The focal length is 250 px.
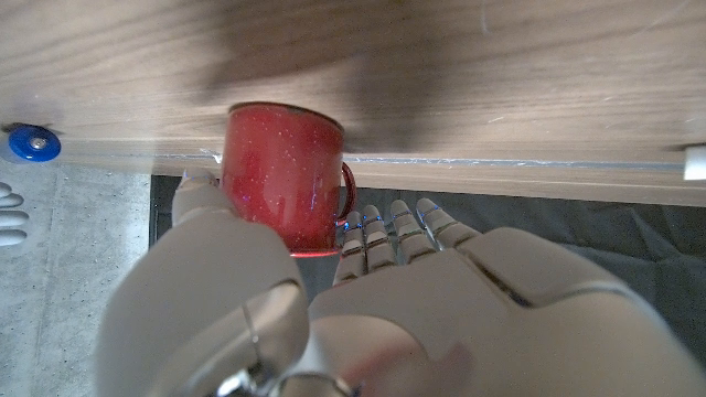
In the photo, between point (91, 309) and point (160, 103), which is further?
point (91, 309)

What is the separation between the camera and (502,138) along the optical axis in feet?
0.528

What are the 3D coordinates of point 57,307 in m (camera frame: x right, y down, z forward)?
(-0.750, 0.243, 0.636)

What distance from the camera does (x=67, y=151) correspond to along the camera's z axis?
0.407 meters

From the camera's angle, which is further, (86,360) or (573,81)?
(86,360)

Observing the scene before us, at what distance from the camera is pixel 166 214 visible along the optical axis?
768 mm

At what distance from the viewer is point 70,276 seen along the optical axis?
65.3cm

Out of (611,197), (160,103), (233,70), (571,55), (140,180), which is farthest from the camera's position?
(140,180)

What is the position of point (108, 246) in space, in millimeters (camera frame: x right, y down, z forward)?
(-707, 113, 726)

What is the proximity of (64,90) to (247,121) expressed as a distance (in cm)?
12.3

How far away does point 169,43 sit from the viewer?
0.094m

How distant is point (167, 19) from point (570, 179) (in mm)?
353

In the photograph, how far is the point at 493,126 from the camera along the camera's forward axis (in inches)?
5.59

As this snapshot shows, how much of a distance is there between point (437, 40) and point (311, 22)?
4.0cm

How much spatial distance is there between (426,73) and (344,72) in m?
0.033

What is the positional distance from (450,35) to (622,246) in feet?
1.747

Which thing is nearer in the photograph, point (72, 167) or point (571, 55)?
point (571, 55)

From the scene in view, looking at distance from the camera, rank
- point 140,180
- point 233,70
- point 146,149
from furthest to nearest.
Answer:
1. point 140,180
2. point 146,149
3. point 233,70

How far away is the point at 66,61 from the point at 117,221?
85.0 centimetres

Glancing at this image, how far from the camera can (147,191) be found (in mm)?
809

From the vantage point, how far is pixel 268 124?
0.126 metres

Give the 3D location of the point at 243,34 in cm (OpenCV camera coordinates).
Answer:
(-3.6, -5.4, 8.5)

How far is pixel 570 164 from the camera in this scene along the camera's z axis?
206 mm
